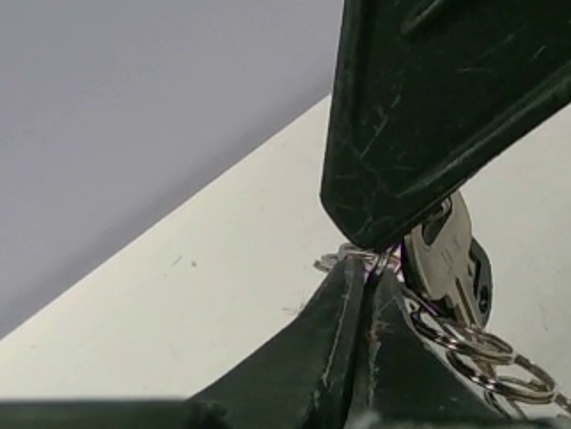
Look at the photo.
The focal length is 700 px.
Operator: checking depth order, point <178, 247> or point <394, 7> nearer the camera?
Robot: point <394, 7>
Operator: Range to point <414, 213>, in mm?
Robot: 120
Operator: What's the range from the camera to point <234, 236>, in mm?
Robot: 683
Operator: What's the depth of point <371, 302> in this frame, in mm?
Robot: 120
